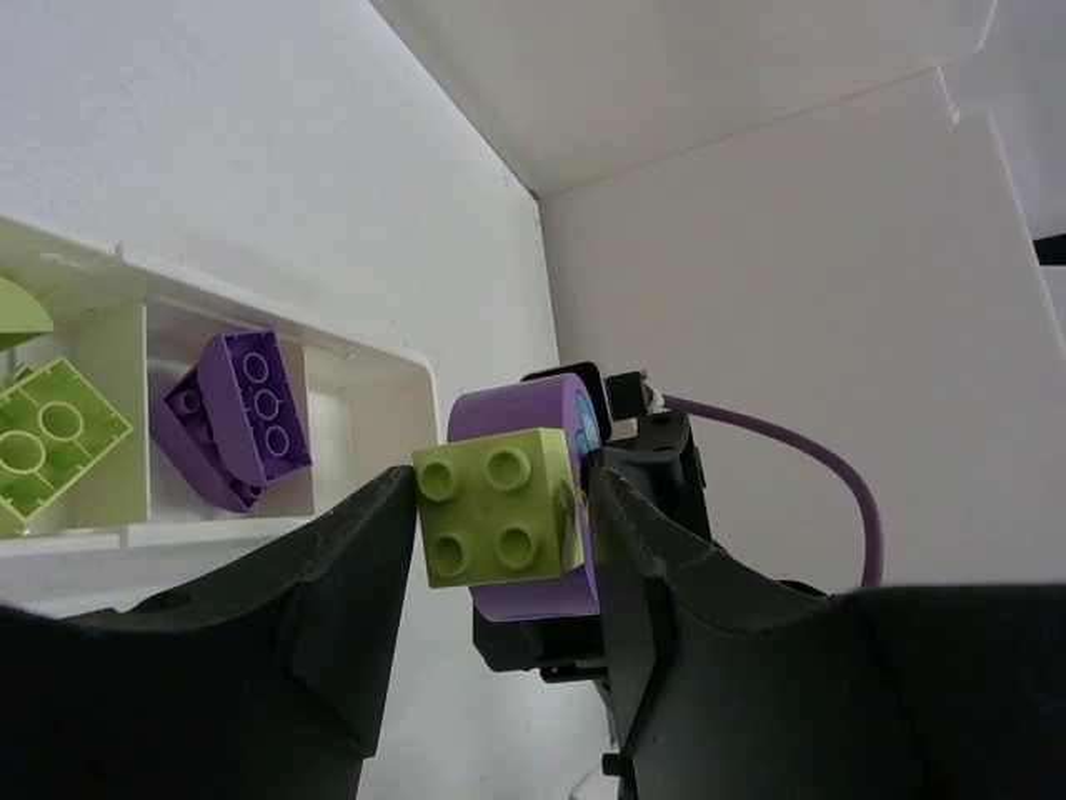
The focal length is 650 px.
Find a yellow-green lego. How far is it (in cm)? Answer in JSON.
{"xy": [497, 515], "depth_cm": 13.9}
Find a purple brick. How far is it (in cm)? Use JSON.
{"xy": [250, 404], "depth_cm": 26.7}
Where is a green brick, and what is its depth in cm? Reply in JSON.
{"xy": [57, 424], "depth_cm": 19.9}
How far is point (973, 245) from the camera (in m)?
0.71
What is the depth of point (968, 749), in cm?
3.0
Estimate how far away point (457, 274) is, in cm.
59.4
